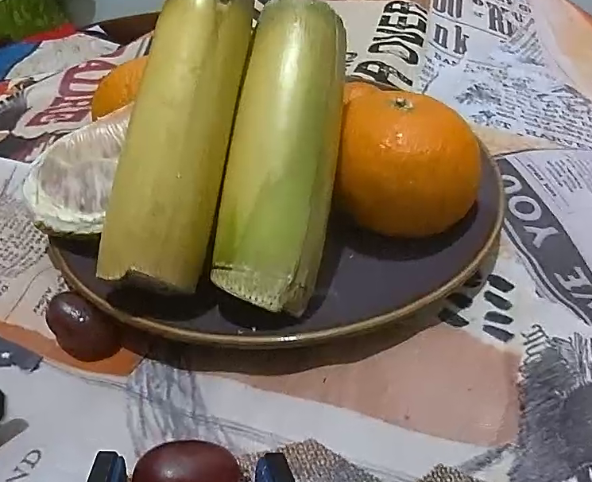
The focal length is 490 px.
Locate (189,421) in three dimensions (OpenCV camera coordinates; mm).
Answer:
(-30, 51, 132)

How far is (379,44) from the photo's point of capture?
1.206ft

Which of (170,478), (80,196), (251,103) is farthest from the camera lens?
(80,196)

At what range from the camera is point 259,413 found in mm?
133

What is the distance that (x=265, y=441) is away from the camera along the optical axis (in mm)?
126

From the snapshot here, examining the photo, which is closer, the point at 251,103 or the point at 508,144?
the point at 251,103

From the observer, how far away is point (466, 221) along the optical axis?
178 millimetres

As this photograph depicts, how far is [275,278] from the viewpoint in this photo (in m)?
0.139

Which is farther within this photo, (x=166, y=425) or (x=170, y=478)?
(x=166, y=425)

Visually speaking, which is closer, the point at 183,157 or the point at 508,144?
the point at 183,157

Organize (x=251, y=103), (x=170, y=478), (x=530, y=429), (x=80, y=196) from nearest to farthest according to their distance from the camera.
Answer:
(x=170, y=478), (x=530, y=429), (x=251, y=103), (x=80, y=196)

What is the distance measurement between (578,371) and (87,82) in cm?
33.7

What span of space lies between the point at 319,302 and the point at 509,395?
0.067 m

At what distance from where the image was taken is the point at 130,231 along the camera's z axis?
0.449 ft

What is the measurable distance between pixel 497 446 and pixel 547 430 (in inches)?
0.69

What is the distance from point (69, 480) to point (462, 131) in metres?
0.171

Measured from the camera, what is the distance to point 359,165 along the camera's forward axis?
0.548ft

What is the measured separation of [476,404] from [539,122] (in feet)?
0.726

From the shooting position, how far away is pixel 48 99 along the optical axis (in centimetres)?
30.8

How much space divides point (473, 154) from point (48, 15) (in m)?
1.697

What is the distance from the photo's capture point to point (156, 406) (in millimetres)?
136

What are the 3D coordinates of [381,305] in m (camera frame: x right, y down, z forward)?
(0.026, 0.019, 0.146)

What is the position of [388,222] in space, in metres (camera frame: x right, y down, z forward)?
(0.032, -0.007, 0.171)
